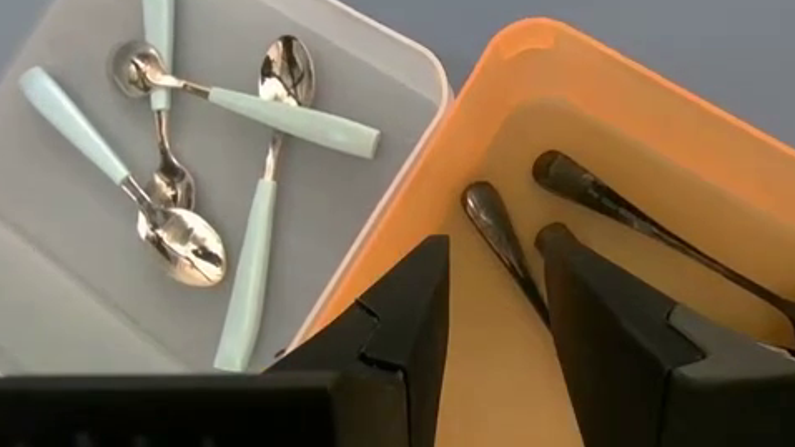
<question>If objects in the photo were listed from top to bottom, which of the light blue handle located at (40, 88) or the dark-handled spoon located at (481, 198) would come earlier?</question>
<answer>The light blue handle</answer>
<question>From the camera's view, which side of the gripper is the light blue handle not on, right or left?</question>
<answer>Right</answer>
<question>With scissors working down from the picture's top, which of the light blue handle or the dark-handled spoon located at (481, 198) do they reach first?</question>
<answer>The light blue handle</answer>
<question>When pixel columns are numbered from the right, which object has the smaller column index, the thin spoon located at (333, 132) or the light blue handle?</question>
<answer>The thin spoon</answer>
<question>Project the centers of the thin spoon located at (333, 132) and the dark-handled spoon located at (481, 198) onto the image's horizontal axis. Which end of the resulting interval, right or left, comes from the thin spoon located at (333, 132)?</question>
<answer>Left</answer>
